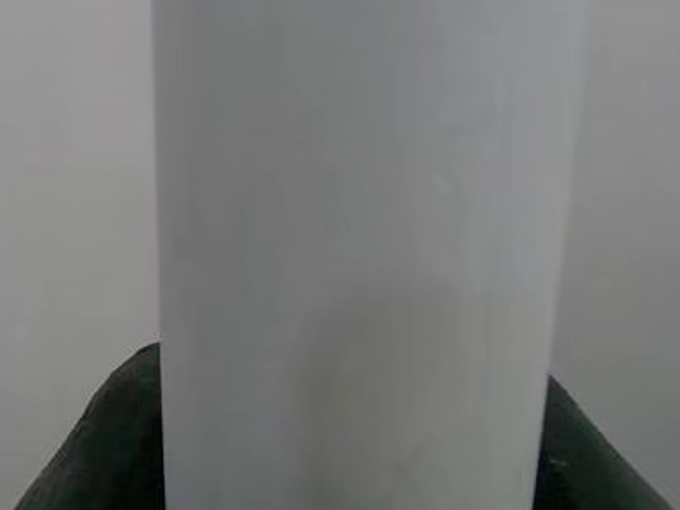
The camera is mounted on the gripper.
- how far between the spot at pixel (181, 384) and the spot at pixel (171, 304)
(in cm)
= 0.7
- How far away does the spot at pixel (412, 215) sit from the point where this was shot (cm)?
= 5.8
- how far is it the spot at pixel (412, 215) to the spot at pixel (375, 166)
(in cm)
= 0.5
- Can you estimate how far the spot at pixel (139, 400) is from the spot at pixel (391, 246) (cm)?
= 3.3
- Along the viewing direction, how far away is the spot at pixel (171, 304) (cm)?
= 6.3
- Distance of the spot at pixel (391, 246) from camera < 13 cm? Answer yes or no.
= yes
